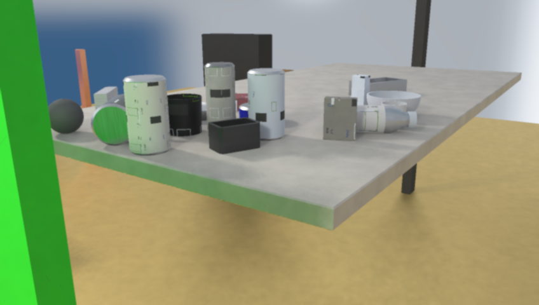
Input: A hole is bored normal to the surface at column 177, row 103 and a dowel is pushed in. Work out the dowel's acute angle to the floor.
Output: ~1°.
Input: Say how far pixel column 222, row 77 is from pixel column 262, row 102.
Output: ~8.1 cm.
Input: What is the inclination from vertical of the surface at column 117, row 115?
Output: ~0°.
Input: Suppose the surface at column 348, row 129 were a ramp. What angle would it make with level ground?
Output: ~90°.
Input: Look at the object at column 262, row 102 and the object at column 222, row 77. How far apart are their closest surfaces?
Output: ~2.3 cm.
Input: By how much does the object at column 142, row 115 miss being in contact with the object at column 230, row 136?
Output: ~6.3 cm.
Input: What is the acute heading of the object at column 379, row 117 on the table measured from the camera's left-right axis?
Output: ~4°.
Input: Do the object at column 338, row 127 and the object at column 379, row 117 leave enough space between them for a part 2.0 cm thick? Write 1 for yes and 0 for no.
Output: 0
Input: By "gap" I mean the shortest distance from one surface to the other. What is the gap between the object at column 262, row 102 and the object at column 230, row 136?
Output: ~1.5 cm.
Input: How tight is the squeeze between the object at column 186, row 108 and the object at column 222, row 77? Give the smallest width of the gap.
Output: ~2.2 cm.
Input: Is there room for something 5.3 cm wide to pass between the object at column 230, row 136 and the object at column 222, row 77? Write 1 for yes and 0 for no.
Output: 0
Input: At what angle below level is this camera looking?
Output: ~16°.
